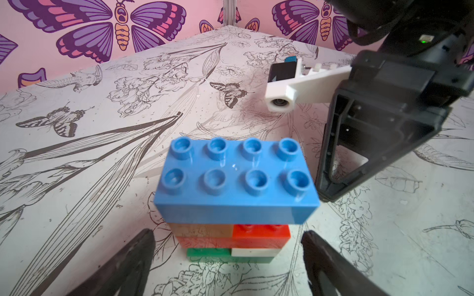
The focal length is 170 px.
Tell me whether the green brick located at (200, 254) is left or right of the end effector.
left
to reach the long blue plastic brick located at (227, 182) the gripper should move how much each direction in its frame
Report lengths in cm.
left by 0.1; up by 4.4; back by 0.7
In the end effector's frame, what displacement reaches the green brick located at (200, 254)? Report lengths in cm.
left by 2.1; down by 3.2; forward by 1.2
